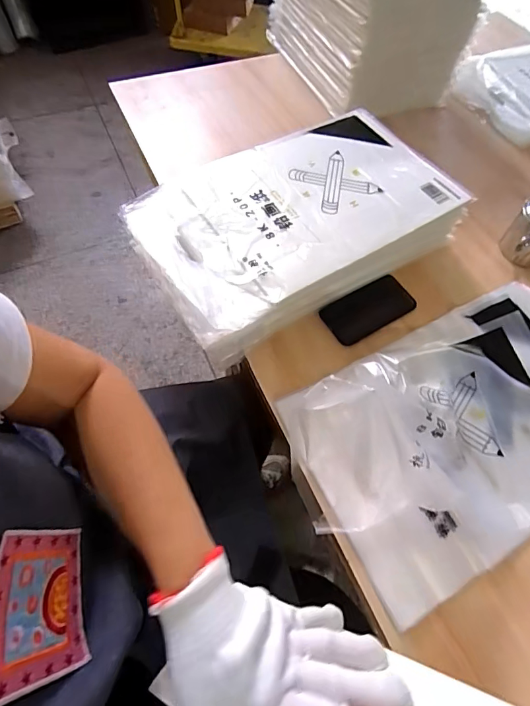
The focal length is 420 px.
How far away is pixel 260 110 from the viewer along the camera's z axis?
981mm

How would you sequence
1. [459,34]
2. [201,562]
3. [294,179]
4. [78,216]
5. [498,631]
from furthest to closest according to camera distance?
1. [78,216]
2. [459,34]
3. [294,179]
4. [498,631]
5. [201,562]

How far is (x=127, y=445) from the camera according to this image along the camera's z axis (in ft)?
1.140

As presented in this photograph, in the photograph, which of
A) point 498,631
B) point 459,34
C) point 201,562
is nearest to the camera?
point 201,562

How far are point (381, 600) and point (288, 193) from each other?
1.787 ft

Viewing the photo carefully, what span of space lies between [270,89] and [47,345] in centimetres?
93.5

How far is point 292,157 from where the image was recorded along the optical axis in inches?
26.01

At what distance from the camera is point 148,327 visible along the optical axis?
1.625 meters

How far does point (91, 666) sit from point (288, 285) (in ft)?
1.332

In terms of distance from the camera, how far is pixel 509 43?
3.322ft

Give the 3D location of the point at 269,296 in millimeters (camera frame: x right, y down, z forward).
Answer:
(6, -76, 538)

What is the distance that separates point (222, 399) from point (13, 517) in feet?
1.403

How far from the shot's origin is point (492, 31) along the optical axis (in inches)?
39.49

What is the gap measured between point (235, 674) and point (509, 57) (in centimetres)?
135.1

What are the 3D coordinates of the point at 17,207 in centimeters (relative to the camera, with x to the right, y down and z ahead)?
(-109.8, -65.3, 184.5)

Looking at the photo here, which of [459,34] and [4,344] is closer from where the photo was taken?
[4,344]

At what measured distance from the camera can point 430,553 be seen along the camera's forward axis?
524 millimetres

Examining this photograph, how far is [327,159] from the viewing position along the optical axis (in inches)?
26.17

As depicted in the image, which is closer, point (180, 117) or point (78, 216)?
point (180, 117)

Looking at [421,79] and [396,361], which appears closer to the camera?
[396,361]

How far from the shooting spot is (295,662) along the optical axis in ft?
1.067

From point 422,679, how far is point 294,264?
0.435m

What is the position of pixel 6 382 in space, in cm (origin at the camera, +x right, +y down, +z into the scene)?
(-16.9, 1.7, 28.3)
